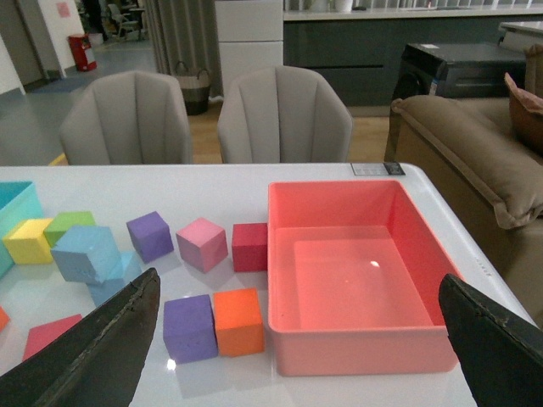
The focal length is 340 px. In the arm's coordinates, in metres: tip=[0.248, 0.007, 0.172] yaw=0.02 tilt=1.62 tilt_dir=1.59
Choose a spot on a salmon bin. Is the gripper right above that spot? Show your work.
Salmon bin: pixel (361, 351)
Spot straight below the gripper: below the image
Offset right in the image ≈ 0.088 m
Offset up in the image ≈ 0.191 m
Image right, in the arm's axes = (cos(yaw), sin(yaw)) = (cos(0.02), sin(0.02)) = (1.000, 0.020)
Image up, in the arm's axes = (-sin(yaw), cos(yaw)) = (-0.020, 1.000)
Move = offset right × image right + offset up × image up = 0.088 × (1.000, 0.020) + 0.191 × (-0.020, 1.000) = (0.084, 0.193) m
New position = tip + move = (0.248, 0.007) + (0.084, 0.193) = (0.332, 0.200) m
Distance to move = √(0.084² + 0.193²) = 0.210 m
Lined up (within 0.02 m)? 0.210 ≥ 0.02, so no
